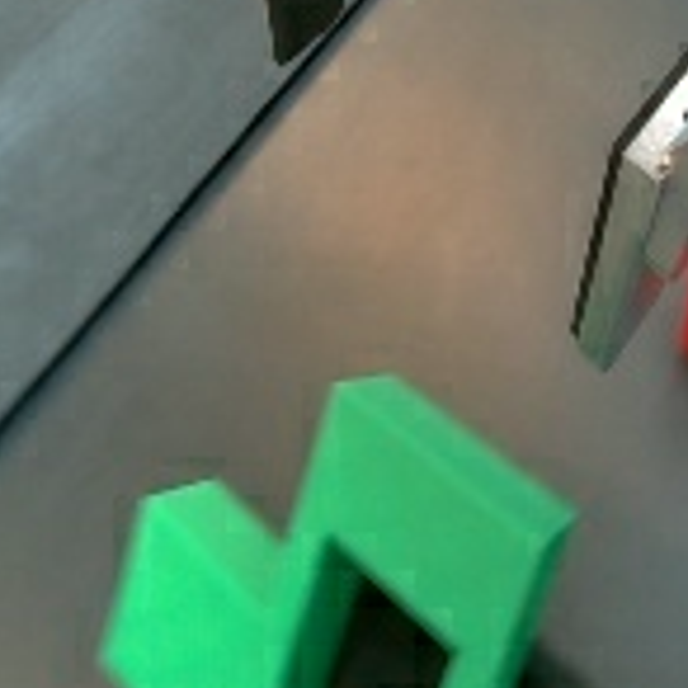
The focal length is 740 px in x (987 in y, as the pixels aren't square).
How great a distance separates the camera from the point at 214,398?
313 millimetres

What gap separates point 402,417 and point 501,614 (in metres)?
0.045

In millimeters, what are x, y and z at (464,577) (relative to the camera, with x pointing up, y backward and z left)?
(-41, -173, -29)

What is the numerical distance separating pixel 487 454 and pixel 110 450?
0.177 metres

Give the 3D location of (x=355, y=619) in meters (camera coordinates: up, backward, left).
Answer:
(-0.071, -0.254, -0.004)

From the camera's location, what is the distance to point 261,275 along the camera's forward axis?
1.105 ft

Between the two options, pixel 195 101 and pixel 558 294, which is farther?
pixel 195 101

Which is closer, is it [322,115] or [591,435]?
[591,435]

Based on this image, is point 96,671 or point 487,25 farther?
point 487,25

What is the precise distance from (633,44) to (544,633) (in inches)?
9.18

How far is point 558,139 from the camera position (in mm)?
341

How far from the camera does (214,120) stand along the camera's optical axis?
0.365 m

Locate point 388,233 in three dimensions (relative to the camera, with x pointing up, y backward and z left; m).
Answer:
(0.038, -0.335, -0.021)

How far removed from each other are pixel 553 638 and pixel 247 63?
253 mm

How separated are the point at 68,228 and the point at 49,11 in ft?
0.248

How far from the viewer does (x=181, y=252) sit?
35.2cm

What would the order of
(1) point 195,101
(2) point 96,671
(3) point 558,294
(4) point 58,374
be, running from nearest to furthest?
(2) point 96,671 → (3) point 558,294 → (4) point 58,374 → (1) point 195,101

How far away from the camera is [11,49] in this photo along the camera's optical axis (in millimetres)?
331

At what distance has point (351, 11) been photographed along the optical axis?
408 mm

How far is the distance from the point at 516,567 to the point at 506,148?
0.212 m

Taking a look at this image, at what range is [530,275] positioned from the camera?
310 mm

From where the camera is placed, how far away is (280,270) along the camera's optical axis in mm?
336

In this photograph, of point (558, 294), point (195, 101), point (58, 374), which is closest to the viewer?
point (558, 294)
